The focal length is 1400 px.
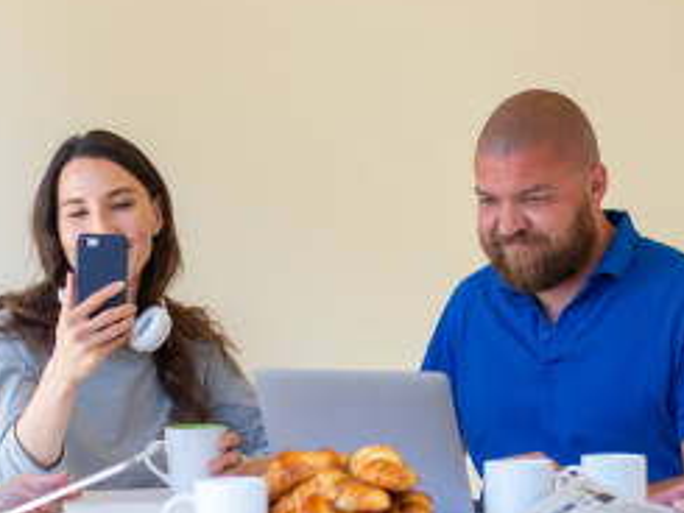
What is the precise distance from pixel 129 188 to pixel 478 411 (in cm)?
76

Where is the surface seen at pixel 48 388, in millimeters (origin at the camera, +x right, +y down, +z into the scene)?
(-447, 202, 2123)

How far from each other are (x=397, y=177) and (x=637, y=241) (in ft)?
3.76

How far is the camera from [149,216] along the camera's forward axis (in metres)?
2.62

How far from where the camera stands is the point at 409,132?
358 centimetres

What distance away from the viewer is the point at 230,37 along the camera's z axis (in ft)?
10.9

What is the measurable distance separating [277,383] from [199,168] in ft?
5.24

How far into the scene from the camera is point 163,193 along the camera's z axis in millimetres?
2676

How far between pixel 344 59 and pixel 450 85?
1.05 feet

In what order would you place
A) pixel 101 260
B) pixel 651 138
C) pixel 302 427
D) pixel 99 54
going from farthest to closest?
pixel 651 138, pixel 99 54, pixel 101 260, pixel 302 427

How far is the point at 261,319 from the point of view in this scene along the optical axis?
332 cm

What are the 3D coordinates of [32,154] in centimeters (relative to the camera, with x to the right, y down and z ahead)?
(-67, -22, 302)

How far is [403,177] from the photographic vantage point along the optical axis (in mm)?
3574

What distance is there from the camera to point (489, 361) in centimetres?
250

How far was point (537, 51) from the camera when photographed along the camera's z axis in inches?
150

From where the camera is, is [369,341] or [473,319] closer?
[473,319]

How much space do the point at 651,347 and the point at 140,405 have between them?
0.90m

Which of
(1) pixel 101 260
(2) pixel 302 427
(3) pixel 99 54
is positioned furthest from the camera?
(3) pixel 99 54

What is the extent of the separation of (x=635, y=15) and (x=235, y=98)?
4.35 ft

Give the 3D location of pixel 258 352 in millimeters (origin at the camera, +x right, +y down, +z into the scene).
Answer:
(-200, 230, 3323)

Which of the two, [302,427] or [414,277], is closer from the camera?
[302,427]

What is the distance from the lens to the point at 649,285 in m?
2.39

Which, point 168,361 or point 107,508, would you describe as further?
point 168,361
